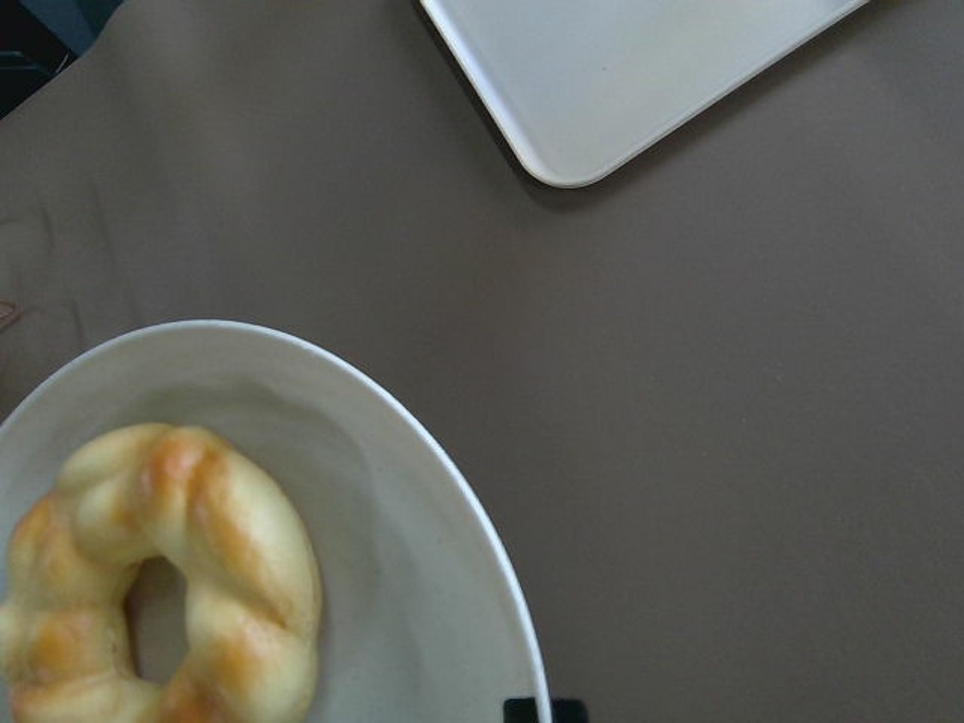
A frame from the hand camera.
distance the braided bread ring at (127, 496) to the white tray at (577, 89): 32 cm
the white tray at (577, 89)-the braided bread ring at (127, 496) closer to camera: the braided bread ring
